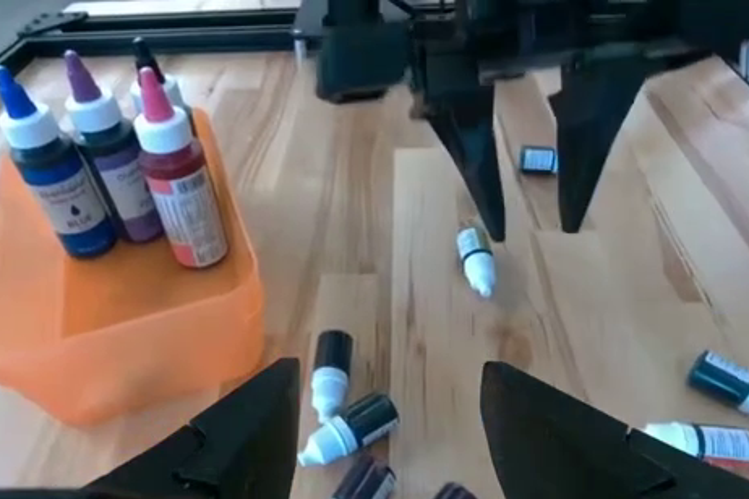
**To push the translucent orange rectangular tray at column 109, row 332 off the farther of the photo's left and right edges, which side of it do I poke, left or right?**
Left

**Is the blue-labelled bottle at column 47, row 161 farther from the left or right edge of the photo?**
Right

